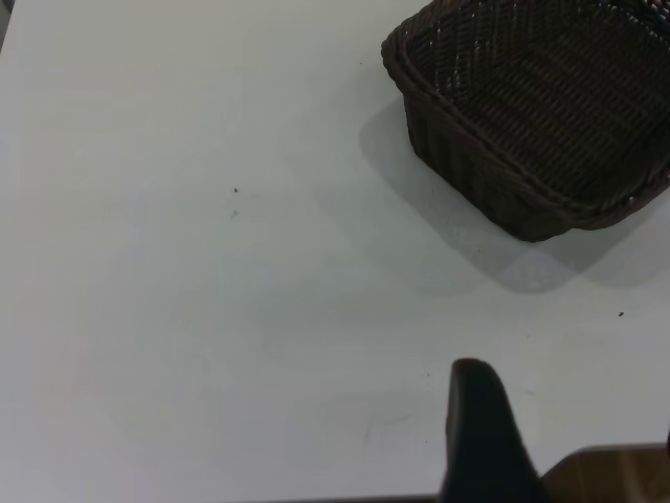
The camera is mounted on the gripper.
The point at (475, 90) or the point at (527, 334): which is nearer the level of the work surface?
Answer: It's the point at (527, 334).
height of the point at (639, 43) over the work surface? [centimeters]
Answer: Its height is 1.9 cm.
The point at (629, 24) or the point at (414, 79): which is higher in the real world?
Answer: The point at (414, 79) is higher.
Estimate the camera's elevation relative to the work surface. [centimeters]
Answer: The camera is at 42.0 cm.
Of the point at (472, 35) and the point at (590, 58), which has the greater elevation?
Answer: It's the point at (472, 35).
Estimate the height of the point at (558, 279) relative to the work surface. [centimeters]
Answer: Its height is 0.0 cm.
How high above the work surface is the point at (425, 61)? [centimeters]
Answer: Its height is 7.5 cm.
